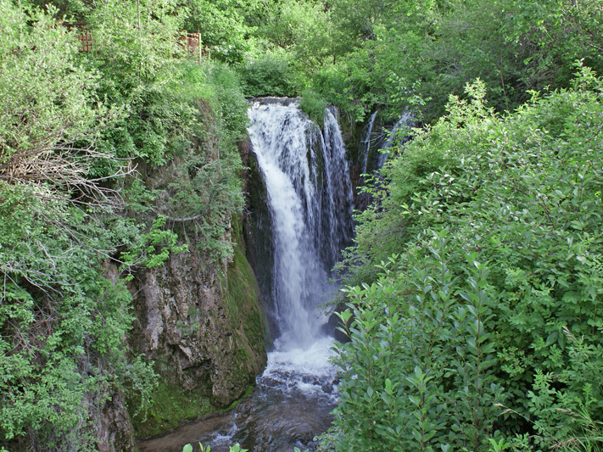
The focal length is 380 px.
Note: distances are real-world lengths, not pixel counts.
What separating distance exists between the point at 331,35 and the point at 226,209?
43.0 feet

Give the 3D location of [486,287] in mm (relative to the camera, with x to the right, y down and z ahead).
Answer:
(1120, 376, 2339)

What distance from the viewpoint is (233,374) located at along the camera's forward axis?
307 inches

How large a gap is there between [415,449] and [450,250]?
1.61m

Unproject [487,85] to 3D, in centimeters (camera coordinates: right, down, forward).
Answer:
(452, -343, 939)

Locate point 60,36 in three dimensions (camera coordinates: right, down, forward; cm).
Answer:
(-324, -254, 506)

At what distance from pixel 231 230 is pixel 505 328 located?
24.3 feet

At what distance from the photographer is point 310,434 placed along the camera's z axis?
22.3 ft

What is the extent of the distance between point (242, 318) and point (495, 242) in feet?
22.8

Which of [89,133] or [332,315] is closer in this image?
[89,133]

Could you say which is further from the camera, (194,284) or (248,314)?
(248,314)

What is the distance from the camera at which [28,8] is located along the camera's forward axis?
5.09m

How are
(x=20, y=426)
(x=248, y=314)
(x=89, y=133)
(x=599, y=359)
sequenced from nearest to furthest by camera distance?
(x=599, y=359) → (x=20, y=426) → (x=89, y=133) → (x=248, y=314)

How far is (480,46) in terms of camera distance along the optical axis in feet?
32.3

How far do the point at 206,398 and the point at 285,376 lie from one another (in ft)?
6.67

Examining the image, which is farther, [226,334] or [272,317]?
[272,317]

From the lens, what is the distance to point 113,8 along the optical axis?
656 centimetres

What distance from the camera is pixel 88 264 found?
542cm

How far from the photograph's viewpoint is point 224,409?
740cm

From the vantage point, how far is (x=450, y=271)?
2737 millimetres

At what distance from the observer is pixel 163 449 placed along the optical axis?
6337 mm

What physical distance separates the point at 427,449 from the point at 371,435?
40 cm

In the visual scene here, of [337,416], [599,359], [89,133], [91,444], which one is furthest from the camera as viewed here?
[89,133]
